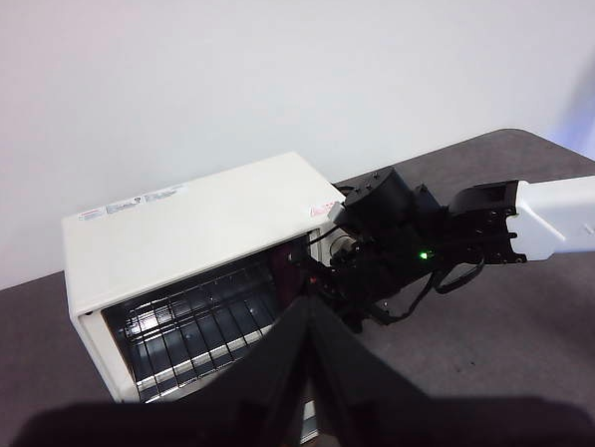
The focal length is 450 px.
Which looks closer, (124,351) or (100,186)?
(124,351)

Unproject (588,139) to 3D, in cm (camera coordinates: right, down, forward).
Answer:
(90.2, -26.1, 138.9)

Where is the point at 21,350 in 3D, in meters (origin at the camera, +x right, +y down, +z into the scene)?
(-0.425, 0.196, 0.711)

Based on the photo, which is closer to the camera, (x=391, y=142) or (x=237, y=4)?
(x=237, y=4)

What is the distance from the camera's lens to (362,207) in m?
0.427

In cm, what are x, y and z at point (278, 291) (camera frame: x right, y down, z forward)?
(-2.7, 9.6, 63.7)

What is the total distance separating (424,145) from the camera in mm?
1105

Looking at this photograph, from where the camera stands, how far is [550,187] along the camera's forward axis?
374mm

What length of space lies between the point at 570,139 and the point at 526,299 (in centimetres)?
87.5

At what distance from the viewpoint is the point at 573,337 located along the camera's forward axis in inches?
25.36

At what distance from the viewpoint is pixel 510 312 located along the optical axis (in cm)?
69.0

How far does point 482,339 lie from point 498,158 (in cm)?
56.3

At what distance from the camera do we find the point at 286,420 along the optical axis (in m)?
0.090

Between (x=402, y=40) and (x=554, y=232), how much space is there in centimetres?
67.3

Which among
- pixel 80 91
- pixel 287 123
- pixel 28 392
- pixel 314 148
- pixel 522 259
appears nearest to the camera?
pixel 522 259

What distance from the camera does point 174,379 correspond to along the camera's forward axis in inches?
23.45

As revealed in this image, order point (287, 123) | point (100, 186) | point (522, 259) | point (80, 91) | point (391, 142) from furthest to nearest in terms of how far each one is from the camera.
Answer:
point (391, 142) → point (287, 123) → point (100, 186) → point (80, 91) → point (522, 259)

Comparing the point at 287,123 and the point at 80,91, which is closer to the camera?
the point at 80,91

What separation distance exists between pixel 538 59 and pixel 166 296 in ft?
3.407

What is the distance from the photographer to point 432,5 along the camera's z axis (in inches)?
35.76

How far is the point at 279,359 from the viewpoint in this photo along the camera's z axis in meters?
0.092

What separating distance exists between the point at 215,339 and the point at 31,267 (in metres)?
0.432

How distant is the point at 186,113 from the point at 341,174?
1.263ft
